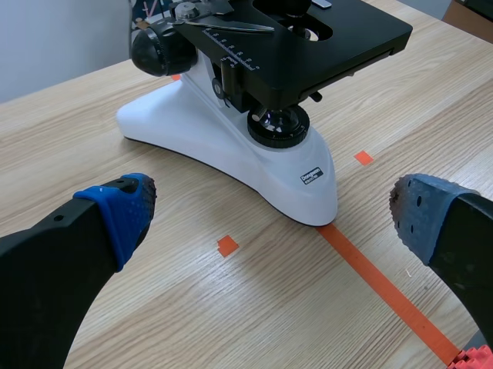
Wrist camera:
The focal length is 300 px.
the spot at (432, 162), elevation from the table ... 0.0 centimetres
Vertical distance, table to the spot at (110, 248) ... 20.8 centimetres
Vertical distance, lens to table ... 29.4 centimetres
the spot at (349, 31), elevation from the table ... 18.3 centimetres
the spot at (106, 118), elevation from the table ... 0.0 centimetres
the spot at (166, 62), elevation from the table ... 13.1 centimetres
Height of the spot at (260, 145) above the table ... 7.2 centimetres
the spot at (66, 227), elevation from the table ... 22.8 centimetres
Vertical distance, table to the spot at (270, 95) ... 17.1 centimetres
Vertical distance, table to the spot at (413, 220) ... 20.8 centimetres
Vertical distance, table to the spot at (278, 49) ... 18.0 centimetres
